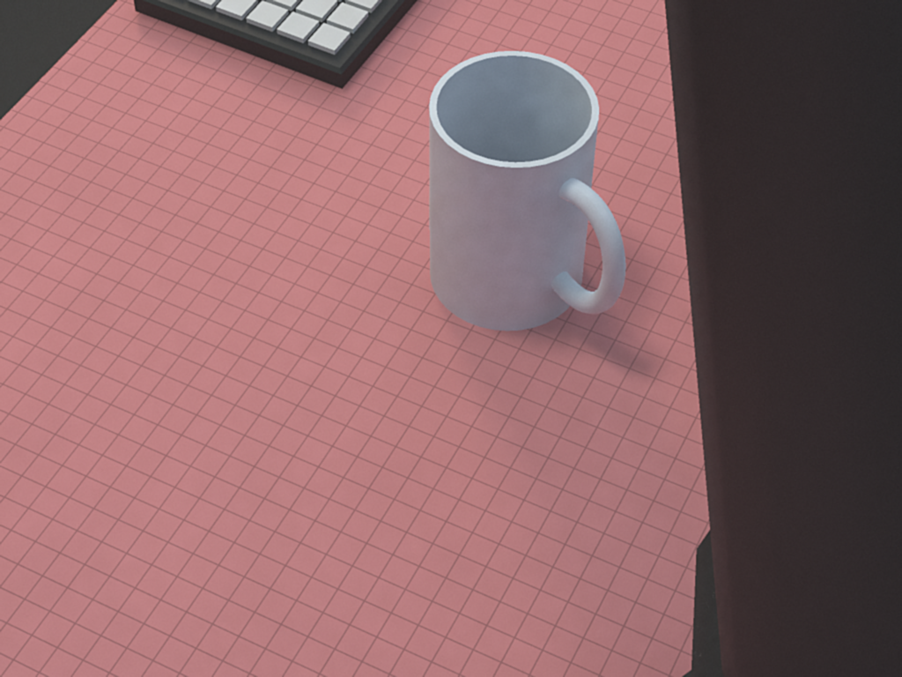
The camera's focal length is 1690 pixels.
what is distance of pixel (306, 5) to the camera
90.0 centimeters
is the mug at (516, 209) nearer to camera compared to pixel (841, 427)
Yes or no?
No
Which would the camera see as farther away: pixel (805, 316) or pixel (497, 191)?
Pixel (497, 191)
